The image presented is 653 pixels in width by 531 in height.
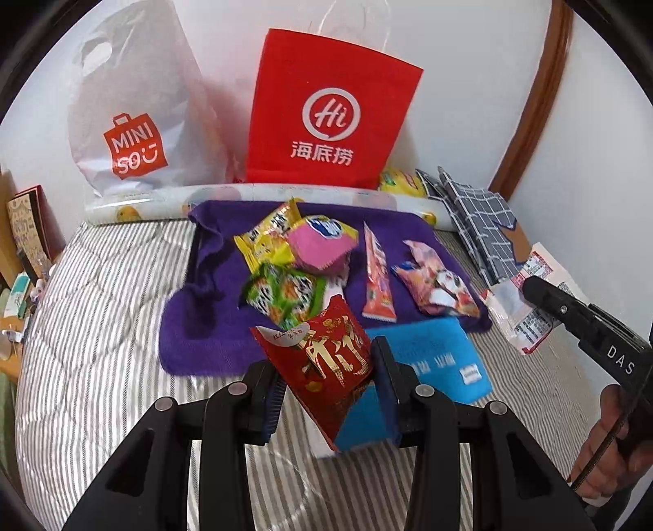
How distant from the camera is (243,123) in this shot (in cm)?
37.3

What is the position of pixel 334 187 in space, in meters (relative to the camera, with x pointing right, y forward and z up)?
(0.004, 0.368, 0.139)

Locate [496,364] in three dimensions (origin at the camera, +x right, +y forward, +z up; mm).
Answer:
(218, 267, -113)

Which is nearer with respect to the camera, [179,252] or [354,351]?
[354,351]

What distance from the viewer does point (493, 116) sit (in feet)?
1.496

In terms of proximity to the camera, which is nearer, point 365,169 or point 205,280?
point 205,280

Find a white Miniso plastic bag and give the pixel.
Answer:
(135, 119)

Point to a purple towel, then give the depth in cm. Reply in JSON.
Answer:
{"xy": [204, 327], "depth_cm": 19.9}

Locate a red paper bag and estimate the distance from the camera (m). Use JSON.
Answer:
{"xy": [331, 110], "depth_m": 0.303}

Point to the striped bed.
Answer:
[94,347]

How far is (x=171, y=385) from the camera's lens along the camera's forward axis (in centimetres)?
16.7

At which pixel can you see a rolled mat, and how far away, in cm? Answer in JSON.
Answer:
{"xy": [261, 194], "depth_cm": 31.6}

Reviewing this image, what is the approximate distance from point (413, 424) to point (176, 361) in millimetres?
183

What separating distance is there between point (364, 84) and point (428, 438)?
1.271ft

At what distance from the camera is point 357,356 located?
100 mm

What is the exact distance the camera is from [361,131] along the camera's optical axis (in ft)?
1.099

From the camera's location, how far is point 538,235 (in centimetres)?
51.7

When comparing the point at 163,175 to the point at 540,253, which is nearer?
the point at 540,253

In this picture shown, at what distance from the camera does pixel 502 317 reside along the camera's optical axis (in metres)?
0.158

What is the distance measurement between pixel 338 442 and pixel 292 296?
4.85 inches

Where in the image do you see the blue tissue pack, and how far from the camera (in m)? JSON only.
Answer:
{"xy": [441, 368], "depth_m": 0.176}

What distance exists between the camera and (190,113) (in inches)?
8.97

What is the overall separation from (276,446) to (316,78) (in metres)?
0.412
